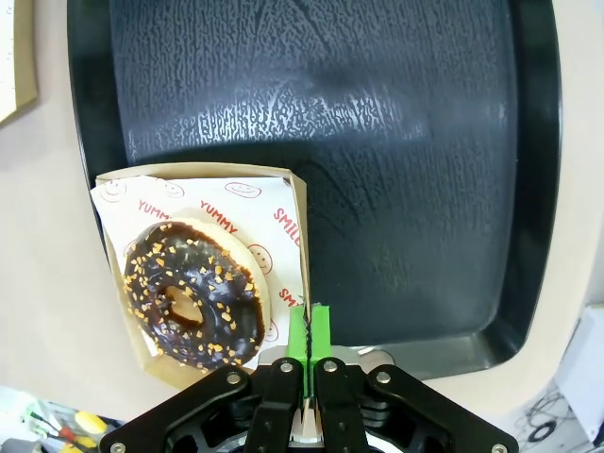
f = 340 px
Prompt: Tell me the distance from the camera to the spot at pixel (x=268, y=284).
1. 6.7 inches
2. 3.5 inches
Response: 1. 6.7 inches

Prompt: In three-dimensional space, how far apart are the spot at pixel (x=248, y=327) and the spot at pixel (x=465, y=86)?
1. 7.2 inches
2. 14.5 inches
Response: 1. 7.2 inches

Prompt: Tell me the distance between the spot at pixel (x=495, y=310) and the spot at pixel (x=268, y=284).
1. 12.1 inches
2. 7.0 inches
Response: 2. 7.0 inches

